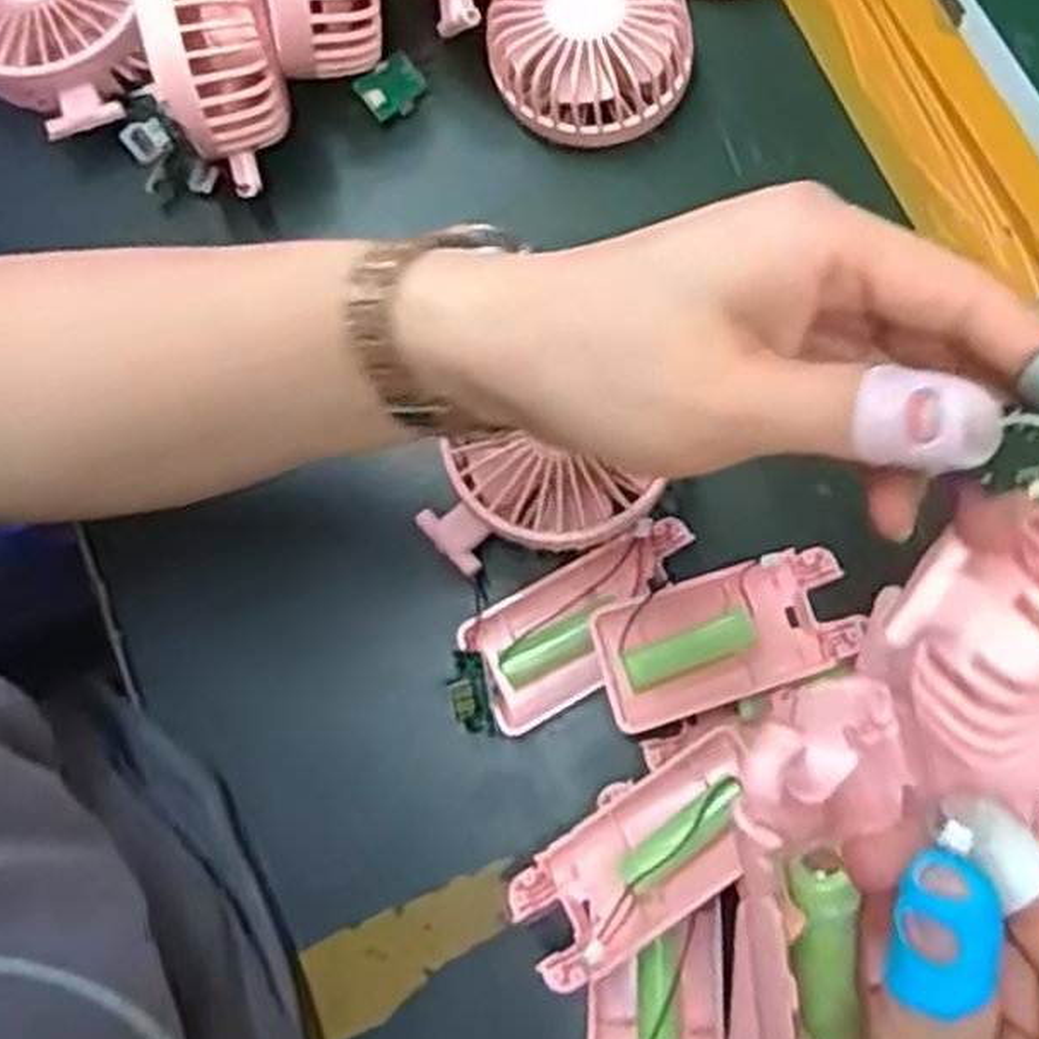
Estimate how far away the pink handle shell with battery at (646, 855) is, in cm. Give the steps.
Edges: (508, 905), (753, 731)
Actual size ≈ 10.3 cm
Apparent size = √((753 − 508)² + (905 − 731)²) = 301 px
Focal length ≈ 1120 px
Depth = focal length × actual size ÷ apparent size = 1120 × 10.3 ÷ 301 = 38.3 cm
